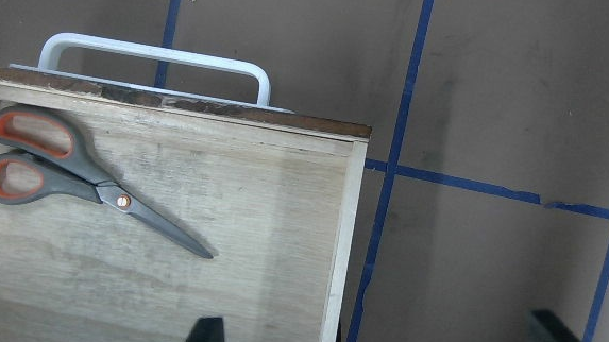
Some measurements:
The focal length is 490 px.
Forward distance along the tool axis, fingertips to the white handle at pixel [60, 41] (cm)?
20.1
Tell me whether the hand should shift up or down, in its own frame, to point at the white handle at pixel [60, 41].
up
